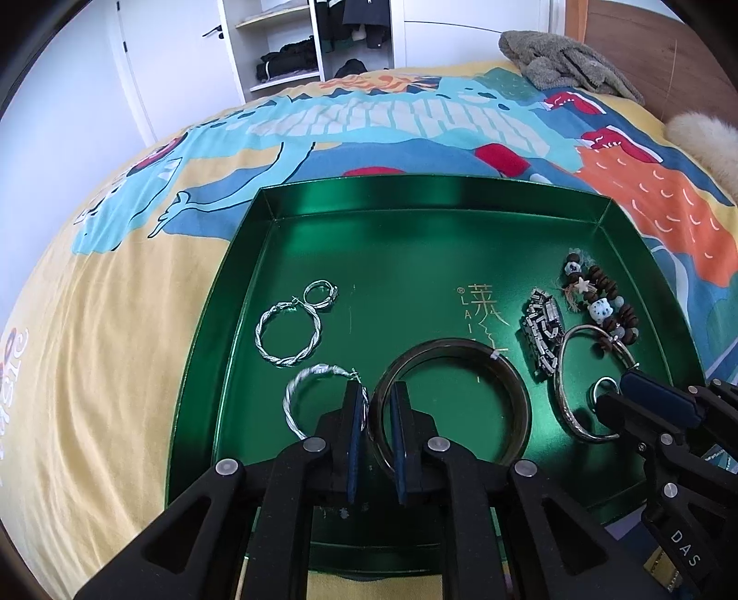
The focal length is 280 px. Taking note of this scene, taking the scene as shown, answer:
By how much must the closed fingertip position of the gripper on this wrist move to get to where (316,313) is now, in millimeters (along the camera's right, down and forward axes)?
(-33, -35, 26)

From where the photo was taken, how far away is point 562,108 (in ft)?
1.081

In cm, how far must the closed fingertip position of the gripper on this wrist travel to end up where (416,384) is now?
2.0

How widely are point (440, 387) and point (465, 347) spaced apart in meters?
0.023

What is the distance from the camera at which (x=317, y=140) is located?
0.955 ft

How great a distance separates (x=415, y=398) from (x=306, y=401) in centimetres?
5.3

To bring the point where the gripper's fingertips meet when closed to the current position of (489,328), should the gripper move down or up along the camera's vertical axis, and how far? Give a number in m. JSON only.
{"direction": "up", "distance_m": 0.027}

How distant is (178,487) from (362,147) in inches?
12.50

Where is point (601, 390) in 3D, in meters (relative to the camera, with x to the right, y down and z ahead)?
(0.129, 0.043, 0.120)

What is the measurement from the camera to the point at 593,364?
0.423 feet

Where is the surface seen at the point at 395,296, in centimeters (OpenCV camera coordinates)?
(1.2, -1.0, 16.3)

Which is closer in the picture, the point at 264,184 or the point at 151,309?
the point at 151,309

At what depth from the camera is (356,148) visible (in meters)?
0.264

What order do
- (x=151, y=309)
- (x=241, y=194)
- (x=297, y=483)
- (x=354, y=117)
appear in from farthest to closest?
(x=354, y=117), (x=241, y=194), (x=151, y=309), (x=297, y=483)

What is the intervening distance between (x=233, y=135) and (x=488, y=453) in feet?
1.772

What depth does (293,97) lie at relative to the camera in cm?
49.3

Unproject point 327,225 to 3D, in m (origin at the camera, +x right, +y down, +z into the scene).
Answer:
(-0.035, -0.065, 0.199)

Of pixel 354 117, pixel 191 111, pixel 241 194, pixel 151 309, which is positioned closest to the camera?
pixel 151 309

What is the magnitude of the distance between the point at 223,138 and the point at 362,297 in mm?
445

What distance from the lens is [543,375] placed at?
12.9cm

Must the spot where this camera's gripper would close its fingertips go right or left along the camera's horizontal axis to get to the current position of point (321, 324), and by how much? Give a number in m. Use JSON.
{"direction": "left", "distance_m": 0.029}

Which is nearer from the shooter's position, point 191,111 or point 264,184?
point 264,184

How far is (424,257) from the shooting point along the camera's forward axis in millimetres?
178

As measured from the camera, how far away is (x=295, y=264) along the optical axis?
0.593 feet

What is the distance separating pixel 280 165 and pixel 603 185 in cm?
35.5

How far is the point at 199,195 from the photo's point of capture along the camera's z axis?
0.832ft

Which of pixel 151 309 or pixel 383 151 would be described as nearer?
pixel 151 309
